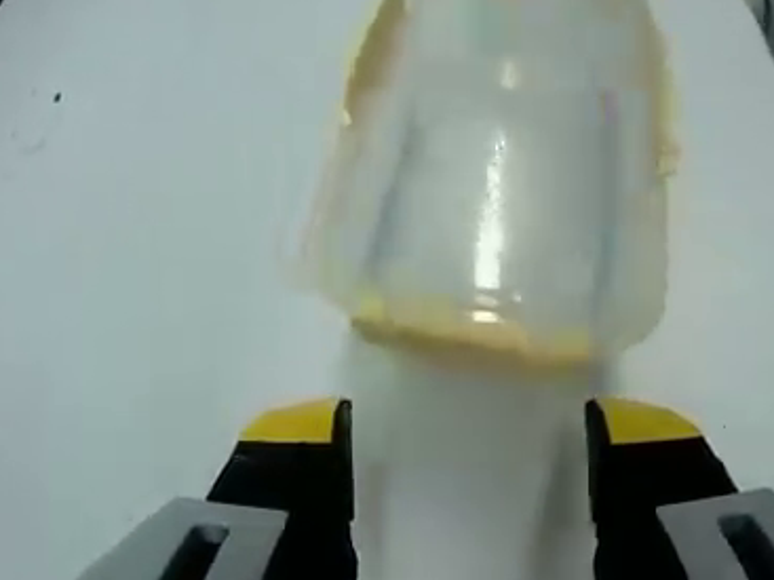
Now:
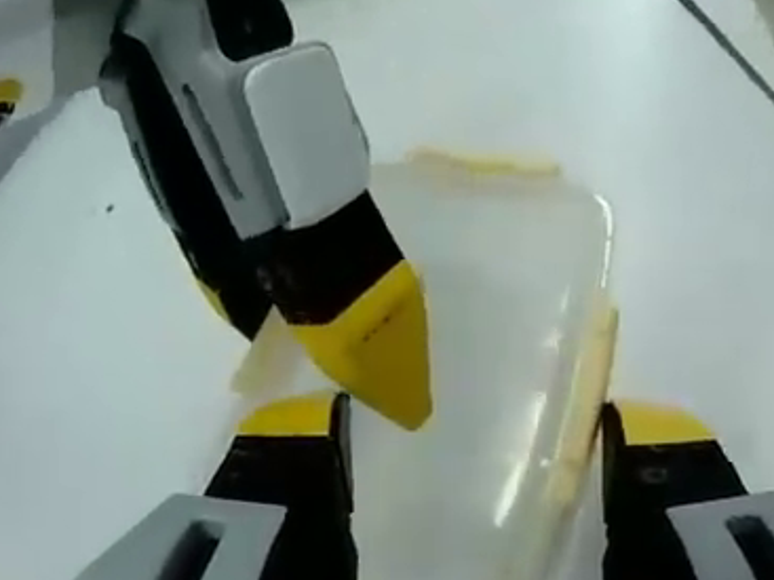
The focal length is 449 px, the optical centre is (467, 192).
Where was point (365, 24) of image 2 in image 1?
out of view
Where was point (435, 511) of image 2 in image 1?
[499, 271]
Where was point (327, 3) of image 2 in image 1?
out of view
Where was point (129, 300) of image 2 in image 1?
[99, 177]
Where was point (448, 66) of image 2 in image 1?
out of view
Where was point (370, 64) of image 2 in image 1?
out of view
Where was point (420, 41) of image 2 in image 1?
out of view
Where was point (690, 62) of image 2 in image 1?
out of view
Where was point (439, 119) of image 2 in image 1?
out of view
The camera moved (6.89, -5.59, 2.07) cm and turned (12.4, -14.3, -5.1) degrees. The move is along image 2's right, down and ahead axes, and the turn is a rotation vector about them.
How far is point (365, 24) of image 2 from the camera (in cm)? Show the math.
Match in image 1: out of view, so can't triangulate
Depth by eye ≈ 46.9 cm
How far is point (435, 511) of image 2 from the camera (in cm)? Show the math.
Match in image 1: (499, 271)
Lens distortion: too large to triangulate
Depth by eye ≈ 15.4 cm
